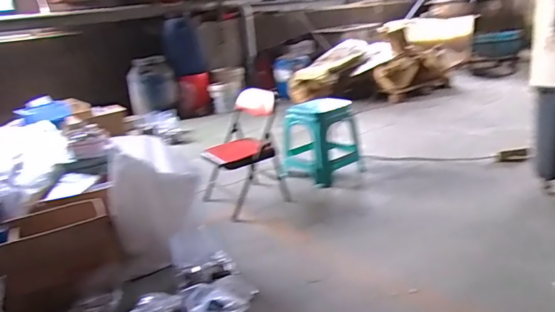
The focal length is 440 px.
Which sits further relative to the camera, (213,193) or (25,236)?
(213,193)

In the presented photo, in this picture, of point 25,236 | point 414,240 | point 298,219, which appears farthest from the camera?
point 298,219

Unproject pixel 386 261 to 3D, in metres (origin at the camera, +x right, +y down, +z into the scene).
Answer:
(0.439, 0.422, 1.758)

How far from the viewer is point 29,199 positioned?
6.732 feet

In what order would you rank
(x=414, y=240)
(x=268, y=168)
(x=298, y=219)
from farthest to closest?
(x=268, y=168)
(x=298, y=219)
(x=414, y=240)

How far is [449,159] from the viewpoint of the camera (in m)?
2.60

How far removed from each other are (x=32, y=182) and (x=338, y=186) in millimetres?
1528

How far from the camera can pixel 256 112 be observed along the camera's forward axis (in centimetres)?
217.9

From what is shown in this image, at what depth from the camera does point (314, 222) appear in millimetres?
2015

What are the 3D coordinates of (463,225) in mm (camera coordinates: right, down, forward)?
(789, 296, 1855)

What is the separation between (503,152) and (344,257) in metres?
1.31

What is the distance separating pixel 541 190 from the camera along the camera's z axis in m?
1.99

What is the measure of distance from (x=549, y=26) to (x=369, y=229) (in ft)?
3.63

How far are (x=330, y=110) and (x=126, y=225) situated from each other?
1.23m

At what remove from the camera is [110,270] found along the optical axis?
61.12 inches

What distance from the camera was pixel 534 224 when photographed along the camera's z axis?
1826 mm

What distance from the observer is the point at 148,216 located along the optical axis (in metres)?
1.61

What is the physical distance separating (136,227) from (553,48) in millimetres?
1803

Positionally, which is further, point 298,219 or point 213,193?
point 213,193

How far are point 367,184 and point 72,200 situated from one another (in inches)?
58.04

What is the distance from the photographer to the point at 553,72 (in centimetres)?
180.4

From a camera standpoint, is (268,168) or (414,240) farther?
(268,168)

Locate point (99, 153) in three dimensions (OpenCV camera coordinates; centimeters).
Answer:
(-85.6, -1.1, 210.5)
